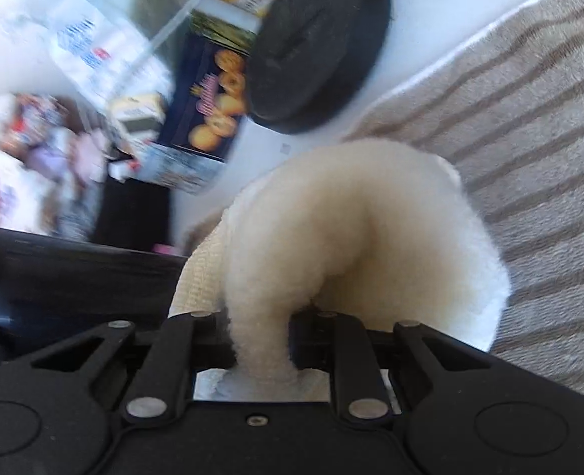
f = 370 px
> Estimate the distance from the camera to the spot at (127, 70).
28.8 cm
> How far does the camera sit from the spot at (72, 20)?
22.5 cm
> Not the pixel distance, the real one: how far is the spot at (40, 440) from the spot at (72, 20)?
30.8 cm
